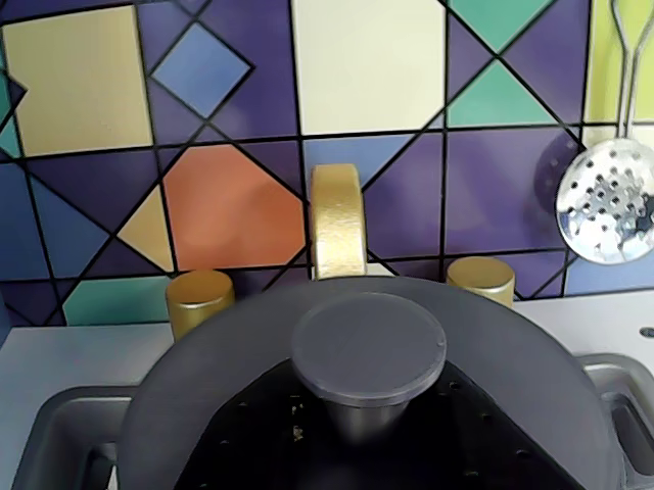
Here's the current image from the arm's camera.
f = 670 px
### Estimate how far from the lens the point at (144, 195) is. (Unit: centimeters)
about 29.3 cm

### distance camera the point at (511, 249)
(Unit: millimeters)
about 304 mm

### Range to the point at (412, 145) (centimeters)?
about 28.0 cm

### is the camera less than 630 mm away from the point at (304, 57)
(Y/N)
Y

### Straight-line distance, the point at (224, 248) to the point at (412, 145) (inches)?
about 3.8 in

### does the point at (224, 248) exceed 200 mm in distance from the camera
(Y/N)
Y

